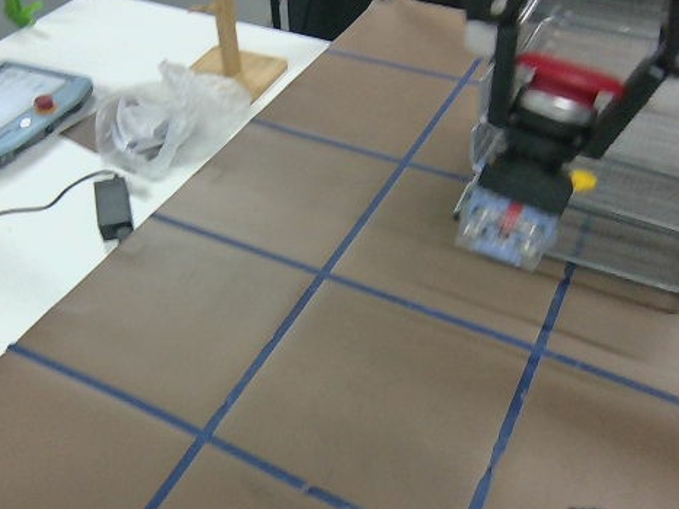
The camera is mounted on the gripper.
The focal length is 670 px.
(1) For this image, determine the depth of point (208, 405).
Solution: 56.5 centimeters
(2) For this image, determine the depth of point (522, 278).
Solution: 66.2 centimeters
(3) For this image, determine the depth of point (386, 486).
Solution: 52.7 centimeters
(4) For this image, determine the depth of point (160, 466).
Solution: 52.9 centimeters
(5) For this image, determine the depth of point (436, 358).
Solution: 60.3 centimeters
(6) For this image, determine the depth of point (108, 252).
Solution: 69.0 centimeters
